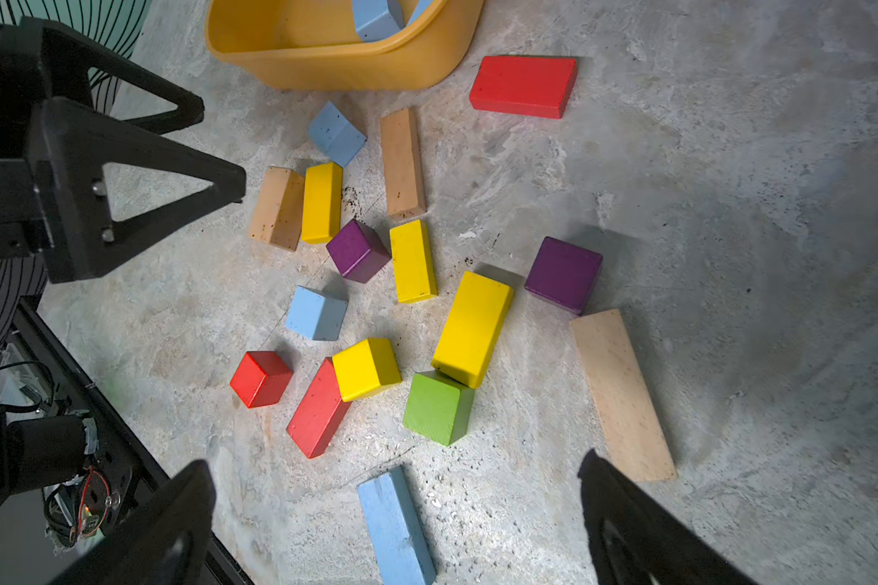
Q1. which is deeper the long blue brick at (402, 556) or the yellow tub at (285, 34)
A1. The yellow tub

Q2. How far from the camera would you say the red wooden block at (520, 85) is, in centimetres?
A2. About 23.7cm

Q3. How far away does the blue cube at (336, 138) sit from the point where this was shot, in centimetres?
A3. About 28.4cm

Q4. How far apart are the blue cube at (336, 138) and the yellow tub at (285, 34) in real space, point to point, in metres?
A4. About 0.162m

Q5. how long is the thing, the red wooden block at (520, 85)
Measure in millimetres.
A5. About 60mm

